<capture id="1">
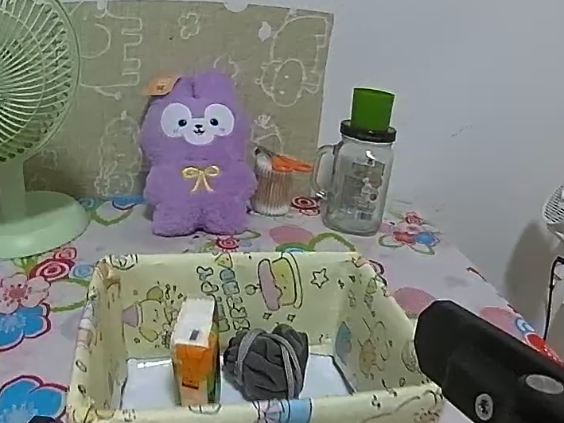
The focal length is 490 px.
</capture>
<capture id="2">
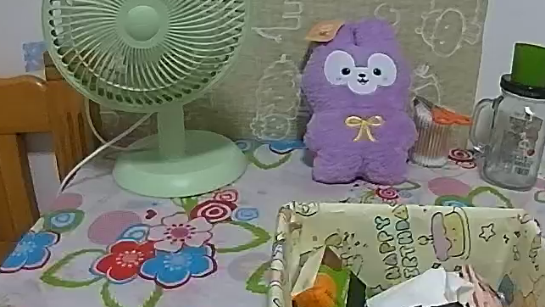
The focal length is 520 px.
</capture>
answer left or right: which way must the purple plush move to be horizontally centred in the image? left
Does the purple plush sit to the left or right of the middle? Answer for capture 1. left
